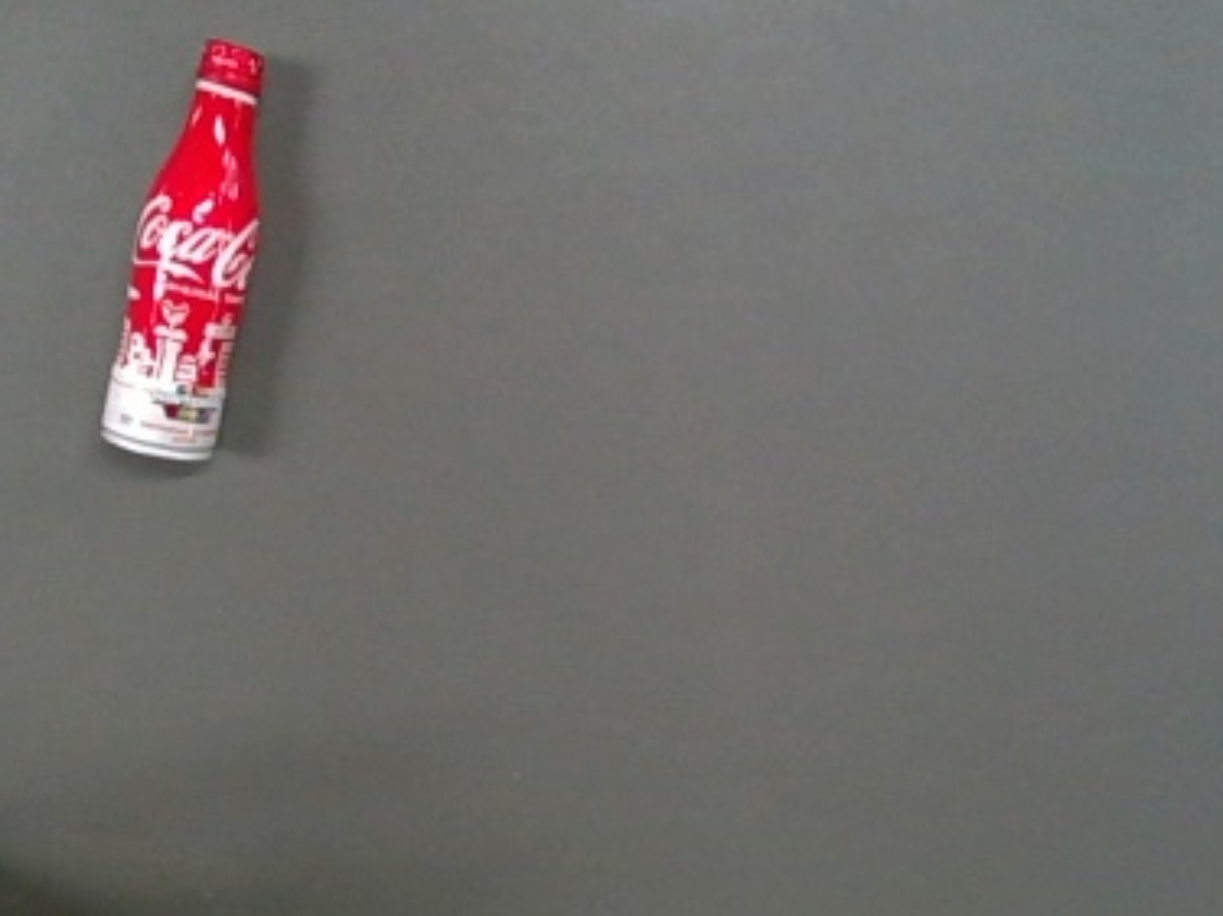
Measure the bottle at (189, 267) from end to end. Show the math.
Real span ≈ 19.1 cm
Edges: (151, 456), (236, 44)
Span in the image = sqrt((236 - 151)^2 + (456 - 44)^2) = 421 px
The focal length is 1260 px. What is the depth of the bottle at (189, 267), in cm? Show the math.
Distance from the camera = focal length * real span / span in the image = 1260 * 19.1 / 421 = 57.2 cm
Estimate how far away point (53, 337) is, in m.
0.615
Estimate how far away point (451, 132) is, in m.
0.602
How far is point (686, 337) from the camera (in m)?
0.624
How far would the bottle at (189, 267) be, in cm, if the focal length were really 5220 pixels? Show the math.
Distance from the camera = focal length * real span / span in the image = 5220 * 19.1 / 421 = 236.8 cm
